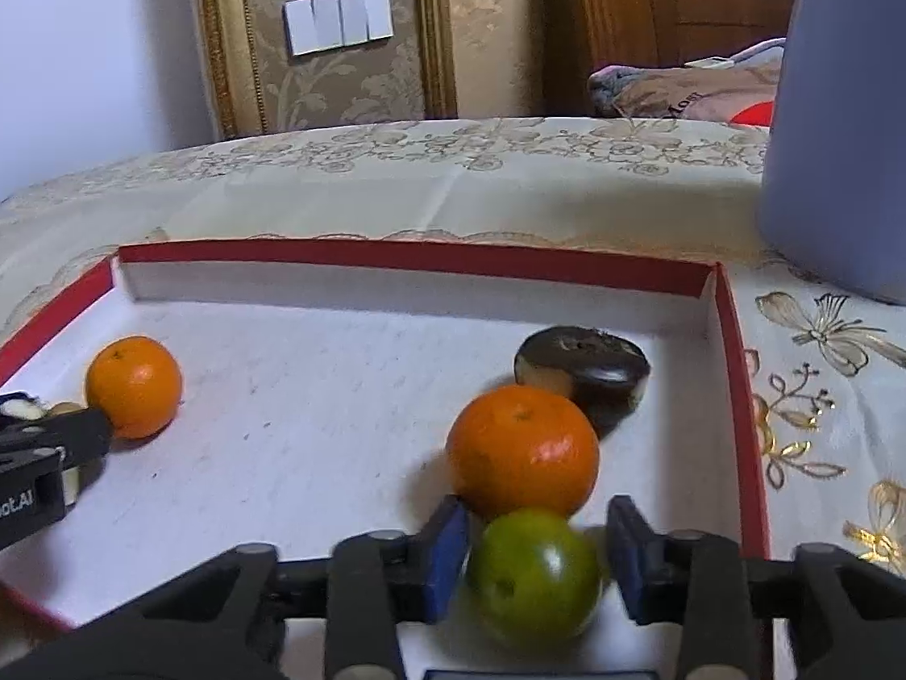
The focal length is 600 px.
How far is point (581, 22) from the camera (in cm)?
97.8
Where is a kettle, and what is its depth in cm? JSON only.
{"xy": [895, 154], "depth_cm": 24.0}
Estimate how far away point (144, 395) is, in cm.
19.2
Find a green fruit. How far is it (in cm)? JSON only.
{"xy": [533, 577], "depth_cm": 11.5}
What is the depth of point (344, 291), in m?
0.261
